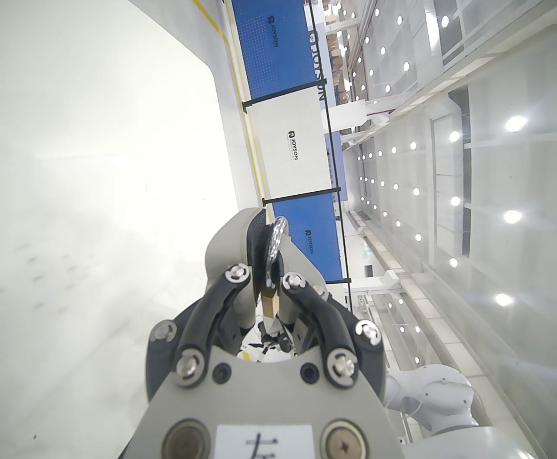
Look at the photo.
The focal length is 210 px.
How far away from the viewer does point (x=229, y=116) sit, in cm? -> 233.9 cm
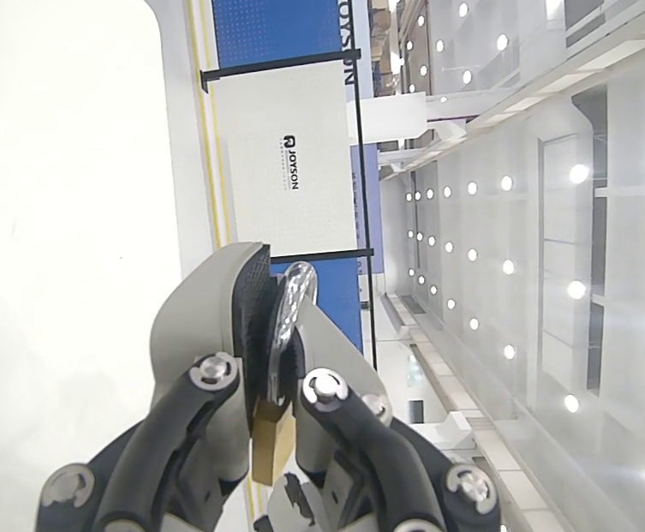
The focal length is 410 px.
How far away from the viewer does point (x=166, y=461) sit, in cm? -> 7.0 cm
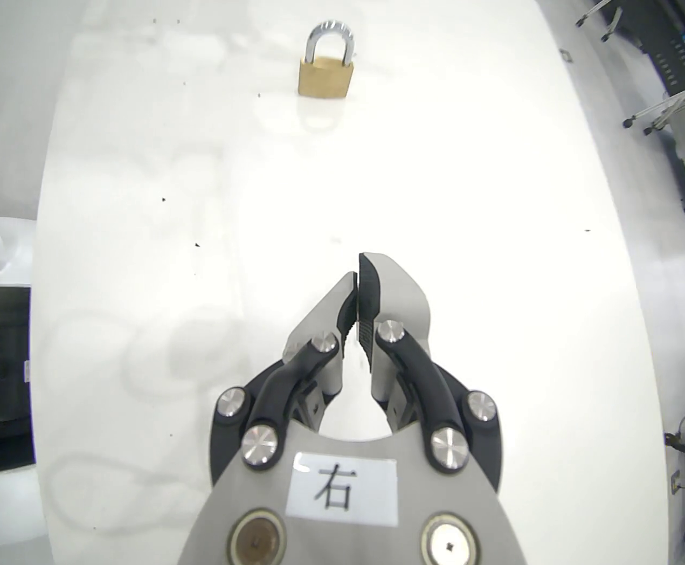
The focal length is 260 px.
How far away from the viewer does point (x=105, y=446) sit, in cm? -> 15.8 cm
